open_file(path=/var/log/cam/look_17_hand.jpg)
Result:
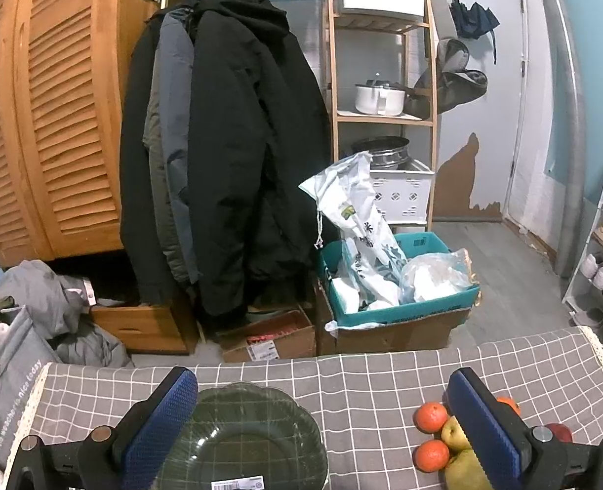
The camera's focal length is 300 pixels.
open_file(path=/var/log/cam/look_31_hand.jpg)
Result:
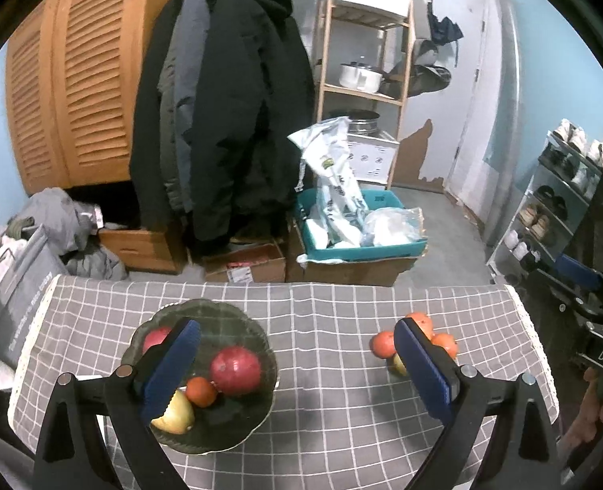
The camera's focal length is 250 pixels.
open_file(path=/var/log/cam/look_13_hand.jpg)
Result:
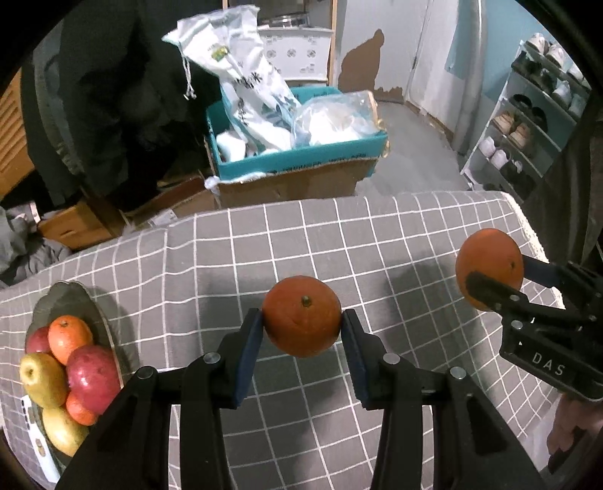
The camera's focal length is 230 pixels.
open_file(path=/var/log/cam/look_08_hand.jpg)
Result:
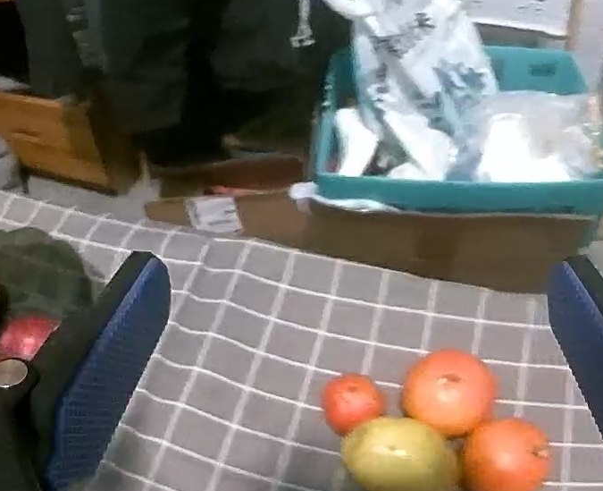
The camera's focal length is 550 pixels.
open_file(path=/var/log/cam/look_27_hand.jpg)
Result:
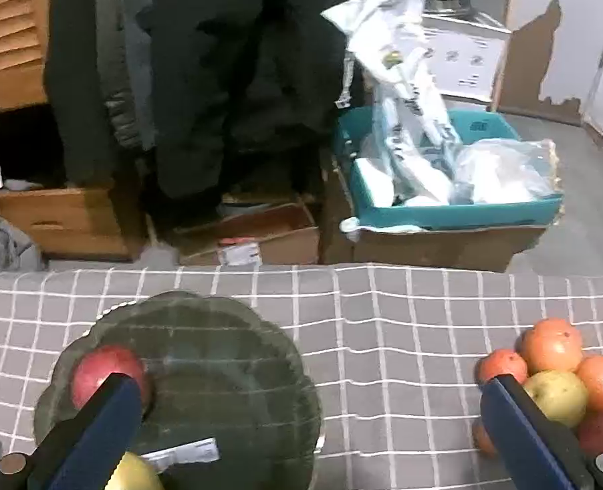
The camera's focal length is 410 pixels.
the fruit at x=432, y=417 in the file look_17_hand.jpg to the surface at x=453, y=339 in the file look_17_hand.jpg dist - 72 cm.
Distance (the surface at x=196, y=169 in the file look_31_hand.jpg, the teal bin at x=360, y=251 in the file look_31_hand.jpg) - 44 cm.
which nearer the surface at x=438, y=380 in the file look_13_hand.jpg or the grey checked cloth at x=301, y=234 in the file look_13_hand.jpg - The surface at x=438, y=380 in the file look_13_hand.jpg.
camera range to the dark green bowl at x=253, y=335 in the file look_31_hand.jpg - 35 cm.
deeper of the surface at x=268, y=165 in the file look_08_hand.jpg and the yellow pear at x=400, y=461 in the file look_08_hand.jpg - The surface at x=268, y=165 in the file look_08_hand.jpg.
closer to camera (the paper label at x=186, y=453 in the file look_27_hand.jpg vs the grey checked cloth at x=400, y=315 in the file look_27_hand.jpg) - The paper label.
